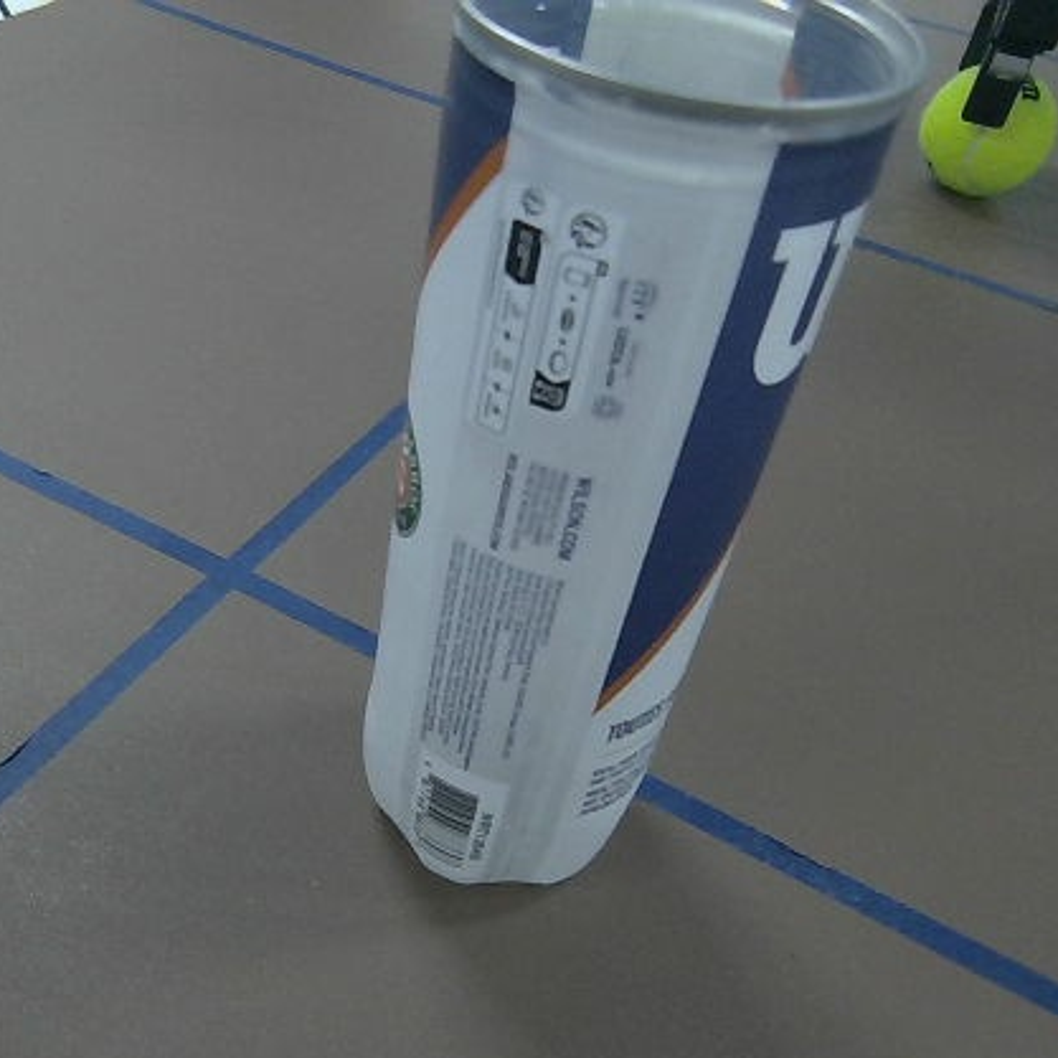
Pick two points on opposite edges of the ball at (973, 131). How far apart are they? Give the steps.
Real size ≈ 6.7 cm
Edges: (922, 123), (1052, 145)
Size in the image = √((1052 − 922)² + (145 − 123)²) = 132 px
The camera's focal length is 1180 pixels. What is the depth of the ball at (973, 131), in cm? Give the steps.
Depth = focal length × real size / size in the image = 1180 × 6.7 / 132 = 59.9 cm
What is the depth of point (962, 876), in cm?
33.1
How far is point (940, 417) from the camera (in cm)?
49.8
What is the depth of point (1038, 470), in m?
0.478
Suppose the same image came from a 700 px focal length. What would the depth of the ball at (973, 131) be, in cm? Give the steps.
Depth = focal length × real size / size in the image = 700 × 6.7 / 132 = 35.5 cm
